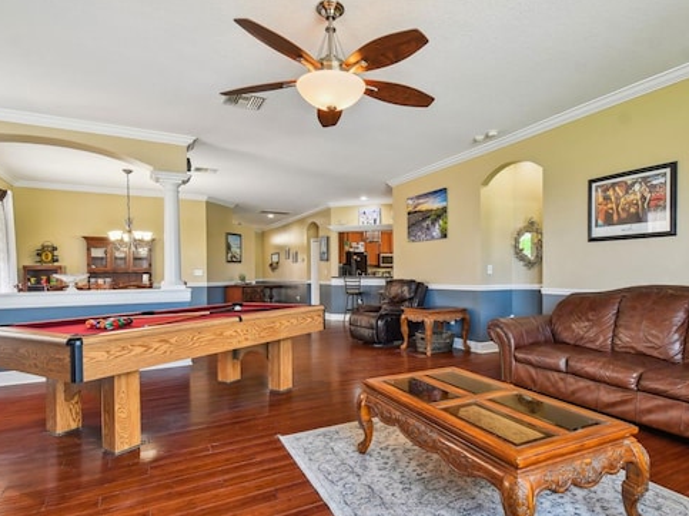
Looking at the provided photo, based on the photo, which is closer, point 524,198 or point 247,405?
point 247,405

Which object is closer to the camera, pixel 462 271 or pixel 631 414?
pixel 631 414

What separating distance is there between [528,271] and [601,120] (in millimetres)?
2371

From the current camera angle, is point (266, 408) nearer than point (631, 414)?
No

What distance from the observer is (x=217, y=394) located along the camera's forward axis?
147 inches

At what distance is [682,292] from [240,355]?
4.15 m

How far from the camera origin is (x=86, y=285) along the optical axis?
746 centimetres

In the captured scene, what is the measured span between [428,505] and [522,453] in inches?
30.2

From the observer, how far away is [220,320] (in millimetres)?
2952

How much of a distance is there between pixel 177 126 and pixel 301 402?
3351 millimetres

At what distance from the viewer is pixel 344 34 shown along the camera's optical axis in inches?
109

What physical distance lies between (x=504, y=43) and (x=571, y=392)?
2749 mm

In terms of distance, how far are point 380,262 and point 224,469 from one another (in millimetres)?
8930

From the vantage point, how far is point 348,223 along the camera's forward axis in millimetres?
9427

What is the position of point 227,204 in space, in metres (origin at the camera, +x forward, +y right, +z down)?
(9.37, -2.71, -1.23)

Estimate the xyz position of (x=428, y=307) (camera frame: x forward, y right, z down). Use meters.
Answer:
(6.28, 1.41, 0.83)

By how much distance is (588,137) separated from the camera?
154 inches

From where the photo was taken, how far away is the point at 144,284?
313 inches

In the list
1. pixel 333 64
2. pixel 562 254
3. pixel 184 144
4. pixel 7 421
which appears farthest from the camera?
pixel 184 144

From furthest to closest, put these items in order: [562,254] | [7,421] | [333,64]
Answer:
[562,254]
[7,421]
[333,64]

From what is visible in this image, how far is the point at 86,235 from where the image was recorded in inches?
302

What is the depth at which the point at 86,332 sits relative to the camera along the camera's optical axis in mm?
2483

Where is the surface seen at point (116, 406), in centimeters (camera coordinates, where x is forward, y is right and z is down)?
(253, -144, 96)
